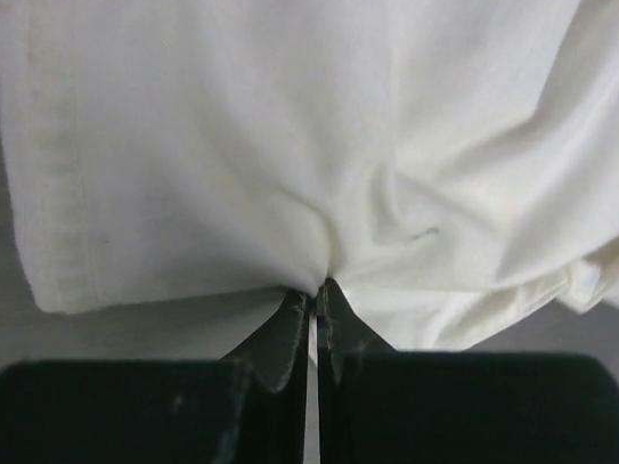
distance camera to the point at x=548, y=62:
15 cm
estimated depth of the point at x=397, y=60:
13 cm
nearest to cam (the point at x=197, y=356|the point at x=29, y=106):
the point at x=29, y=106
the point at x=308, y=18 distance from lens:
11 cm
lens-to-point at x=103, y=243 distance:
12 cm
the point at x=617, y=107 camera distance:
18 cm
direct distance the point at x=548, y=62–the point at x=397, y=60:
6 cm
